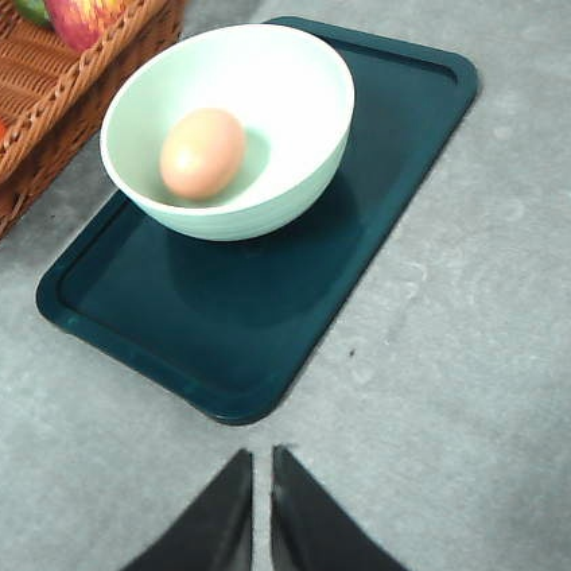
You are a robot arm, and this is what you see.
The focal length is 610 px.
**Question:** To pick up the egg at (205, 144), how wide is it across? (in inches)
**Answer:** 1.7 inches

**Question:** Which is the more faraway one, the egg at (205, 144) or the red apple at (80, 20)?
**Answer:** the red apple

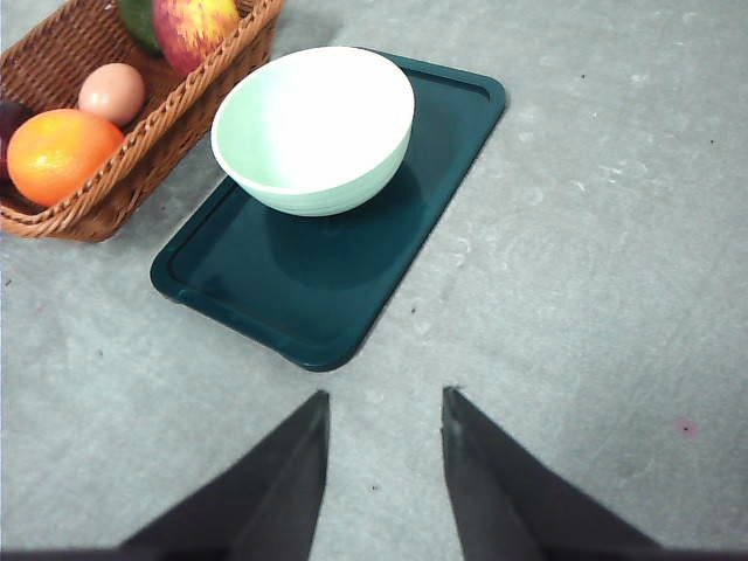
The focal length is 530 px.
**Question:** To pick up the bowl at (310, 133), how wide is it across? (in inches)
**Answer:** 5.0 inches

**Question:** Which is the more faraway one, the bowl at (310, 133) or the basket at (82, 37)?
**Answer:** the basket

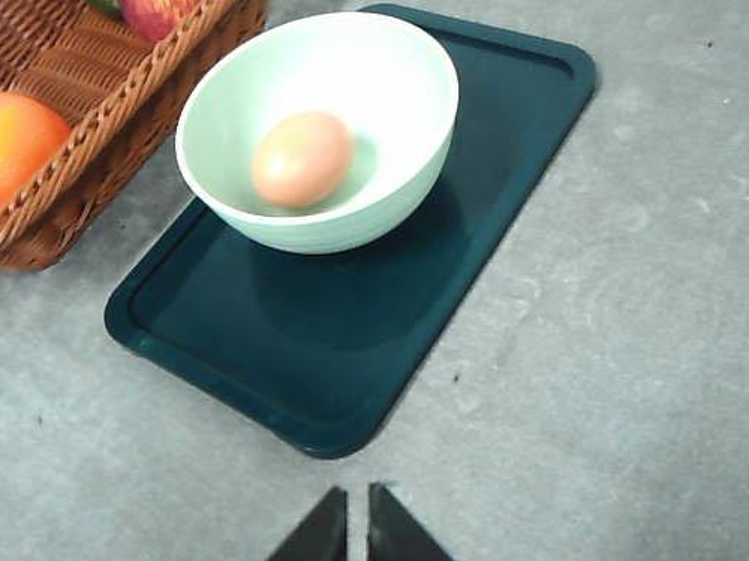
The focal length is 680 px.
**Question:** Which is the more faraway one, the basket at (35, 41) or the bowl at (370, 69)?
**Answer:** the basket

